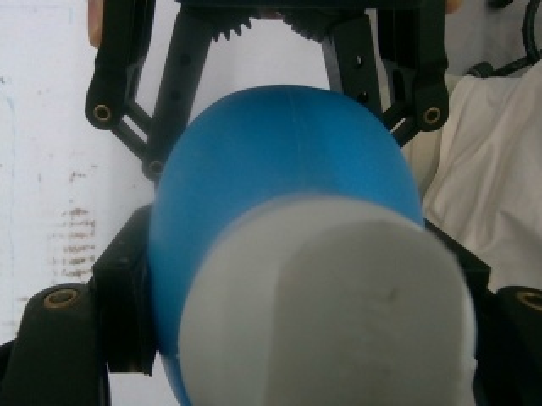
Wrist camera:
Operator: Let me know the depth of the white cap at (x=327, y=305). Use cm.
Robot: About 5.8 centimetres
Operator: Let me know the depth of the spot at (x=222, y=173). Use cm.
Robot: About 7.4 centimetres
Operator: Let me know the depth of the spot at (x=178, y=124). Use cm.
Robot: About 11.1 centimetres
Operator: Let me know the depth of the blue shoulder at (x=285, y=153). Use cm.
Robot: About 7.3 centimetres
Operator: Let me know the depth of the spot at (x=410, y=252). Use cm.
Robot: About 5.9 centimetres
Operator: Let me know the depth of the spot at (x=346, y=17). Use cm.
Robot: About 9.6 centimetres
